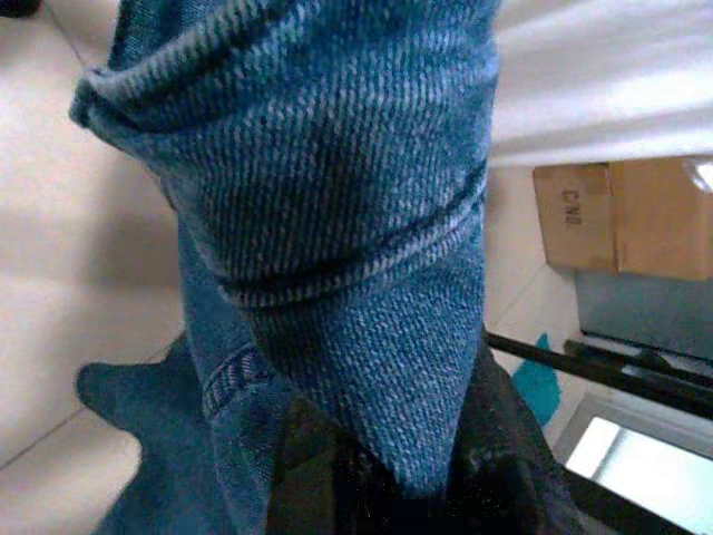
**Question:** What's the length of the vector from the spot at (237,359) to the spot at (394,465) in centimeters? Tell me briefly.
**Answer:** Around 6.5 centimeters.

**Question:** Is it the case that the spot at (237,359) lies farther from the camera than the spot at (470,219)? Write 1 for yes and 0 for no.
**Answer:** 1

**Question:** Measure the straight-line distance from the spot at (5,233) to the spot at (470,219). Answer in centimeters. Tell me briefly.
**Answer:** Close to 65.9 centimeters.

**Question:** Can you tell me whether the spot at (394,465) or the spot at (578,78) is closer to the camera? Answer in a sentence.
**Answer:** The spot at (394,465) is the nearer one.

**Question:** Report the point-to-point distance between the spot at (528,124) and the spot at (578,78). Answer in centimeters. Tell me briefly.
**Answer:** About 9.0 centimeters apart.

